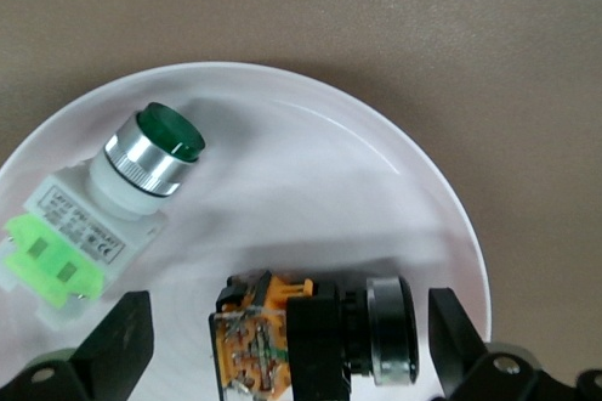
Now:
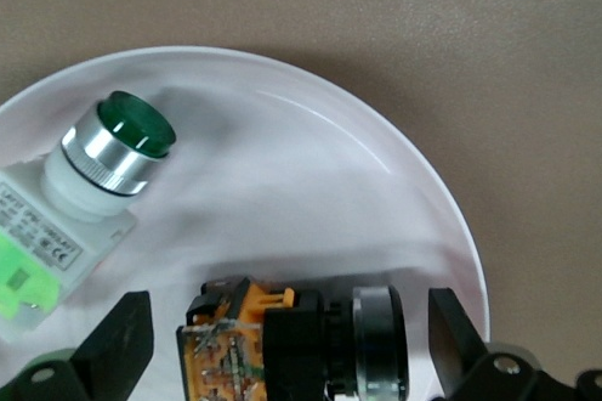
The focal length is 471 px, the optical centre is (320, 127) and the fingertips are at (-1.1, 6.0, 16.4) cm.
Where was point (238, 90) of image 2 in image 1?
[259, 100]
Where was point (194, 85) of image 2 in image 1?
[220, 96]
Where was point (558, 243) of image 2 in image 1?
[553, 236]
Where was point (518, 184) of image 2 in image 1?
[515, 181]
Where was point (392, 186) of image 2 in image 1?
[400, 185]
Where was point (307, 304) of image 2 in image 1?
[324, 293]
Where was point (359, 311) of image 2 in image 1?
[373, 299]
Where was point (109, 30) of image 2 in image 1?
[142, 48]
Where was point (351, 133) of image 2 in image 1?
[362, 137]
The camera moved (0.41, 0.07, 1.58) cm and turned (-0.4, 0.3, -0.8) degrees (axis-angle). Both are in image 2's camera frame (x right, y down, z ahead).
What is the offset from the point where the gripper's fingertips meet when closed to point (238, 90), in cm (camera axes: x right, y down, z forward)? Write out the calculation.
Match in image 1: (259, 100)
Lens distortion: small
Without the rotation = (259, 100) rotated by (0.4, -0.3, 0.8) degrees = (257, 96)
Shift in x = 257 − 238 = 19 px
Pixels from centre = 257 − 320 = -63 px
Depth = (focal length × move right − pixels from centre × move ahead) ÷ shift = (471 × 0.41 − (-63) × 1.58) ÷ 19 = (193.11 − (-99.54)) ÷ 19 = 292.65 ÷ 19 = 15.4 cm
Right of the camera = (x − centre x) × depth ÷ focal length = (238 − 320) × 15.4 ÷ 471 = -2.7 cm
Down from the camera = (y − centre y) × depth ÷ focal length = (90 − 127) × 15.4 ÷ 471 = -1.2 cm
From the fingertips = (right, down, depth) − fingertips = (-2.7, -1.2, 15.4) − (-1.1, 6.0, 16.4) = (-1.6, -7.2, -1.0) cm
Between the fingers? no
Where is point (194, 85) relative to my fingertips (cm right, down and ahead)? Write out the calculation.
Match in image 1: (220, 96)
Lens distortion: small
Without the rotation = (220, 96) rotated by (0.4, -0.3, 0.8) degrees = (218, 91)
Shift in x = 218 − 194 = 24 px
Pixels from centre = 218 − 320 = -102 px
Depth = (focal length × move right − pixels from centre × move ahead) ÷ shift = (471 × 0.41 − (-102) × 1.58) ÷ 24 = (193.11 − (-161.16)) ÷ 24 = 354.27 ÷ 24 = 14.8 cm
Right of the camera = (x − centre x) × depth ÷ focal length = (194 − 320) × 14.8 ÷ 471 = -4.0 cm
Down from the camera = (y − centre y) × depth ÷ focal length = (85 − 127) × 14.8 ÷ 471 = -1.3 cm
From the fingertips = (right, down, depth) − fingertips = (-4.0, -1.3, 14.8) − (-1.1, 6.0, 16.4) = (-2.9, -7.3, -1.6) cm
Between the fingers? no
